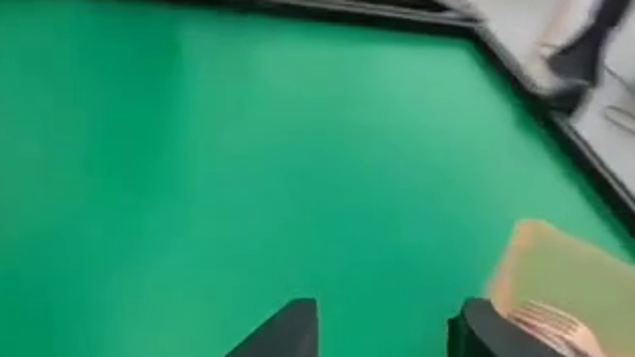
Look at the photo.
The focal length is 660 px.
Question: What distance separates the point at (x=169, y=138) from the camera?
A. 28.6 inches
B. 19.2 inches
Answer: B

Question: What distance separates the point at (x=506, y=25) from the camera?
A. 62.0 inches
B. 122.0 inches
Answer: B

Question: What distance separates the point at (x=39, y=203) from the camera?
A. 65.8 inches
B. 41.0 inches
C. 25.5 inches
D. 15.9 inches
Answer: D

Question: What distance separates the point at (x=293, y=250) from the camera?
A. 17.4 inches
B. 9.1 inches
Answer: A

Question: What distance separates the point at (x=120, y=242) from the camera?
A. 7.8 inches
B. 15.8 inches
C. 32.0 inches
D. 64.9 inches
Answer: B

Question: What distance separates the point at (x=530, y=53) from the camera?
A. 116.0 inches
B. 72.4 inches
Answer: A

